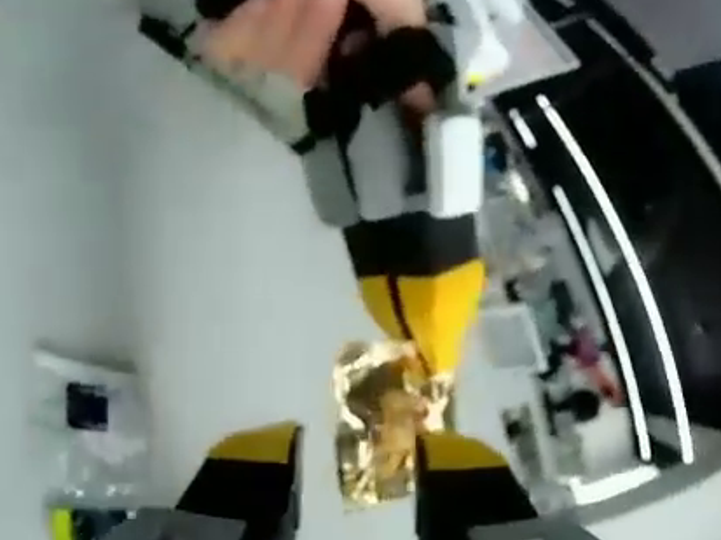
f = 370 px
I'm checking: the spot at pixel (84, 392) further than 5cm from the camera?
yes
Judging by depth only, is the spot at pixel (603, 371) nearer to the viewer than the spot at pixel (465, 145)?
no
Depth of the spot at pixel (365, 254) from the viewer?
Somewhere near 14.5cm.
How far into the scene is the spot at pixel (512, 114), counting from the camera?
Depth: 377.0cm.
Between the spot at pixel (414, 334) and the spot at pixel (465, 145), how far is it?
7.1cm or so.
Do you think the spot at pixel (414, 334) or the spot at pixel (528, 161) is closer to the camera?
Looks like the spot at pixel (414, 334).
